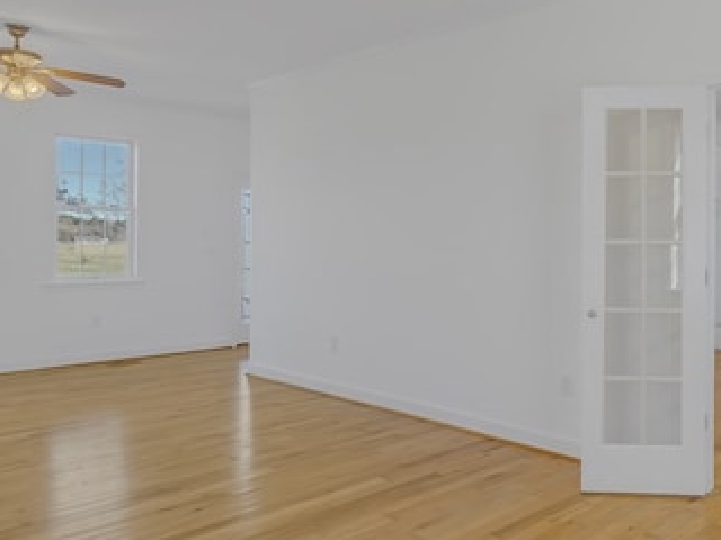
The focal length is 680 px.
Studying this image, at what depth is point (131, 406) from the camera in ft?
19.5

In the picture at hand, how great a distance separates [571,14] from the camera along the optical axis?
3.86m

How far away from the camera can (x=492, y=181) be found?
14.5 feet

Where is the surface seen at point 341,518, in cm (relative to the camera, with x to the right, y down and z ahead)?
(-6, 117, 332)

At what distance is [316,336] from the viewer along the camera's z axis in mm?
6176

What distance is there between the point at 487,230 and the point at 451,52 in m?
1.30

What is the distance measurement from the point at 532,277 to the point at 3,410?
4275mm

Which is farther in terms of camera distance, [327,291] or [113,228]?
[113,228]

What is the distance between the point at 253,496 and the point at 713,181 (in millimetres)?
2871

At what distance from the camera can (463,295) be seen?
15.4 feet

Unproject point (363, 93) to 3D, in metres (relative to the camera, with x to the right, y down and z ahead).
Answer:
(0.06, -1.43, 5.54)

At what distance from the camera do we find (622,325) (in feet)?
11.4

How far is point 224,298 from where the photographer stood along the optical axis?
8998 millimetres

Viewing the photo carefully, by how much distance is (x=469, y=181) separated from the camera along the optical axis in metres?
4.59

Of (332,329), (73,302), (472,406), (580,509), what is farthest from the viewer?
(73,302)

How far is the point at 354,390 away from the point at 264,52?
2.82m

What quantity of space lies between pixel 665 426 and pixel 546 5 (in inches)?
102

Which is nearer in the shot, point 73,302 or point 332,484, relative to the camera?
point 332,484

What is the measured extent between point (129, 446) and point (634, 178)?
3.55 meters

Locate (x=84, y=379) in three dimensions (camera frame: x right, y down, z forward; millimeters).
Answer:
(-2525, 1031, 7193)

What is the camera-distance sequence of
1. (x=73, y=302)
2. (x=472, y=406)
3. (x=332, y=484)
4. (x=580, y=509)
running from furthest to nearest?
(x=73, y=302)
(x=472, y=406)
(x=332, y=484)
(x=580, y=509)

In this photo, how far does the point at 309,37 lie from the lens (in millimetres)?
5146

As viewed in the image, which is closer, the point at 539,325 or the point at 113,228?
the point at 539,325
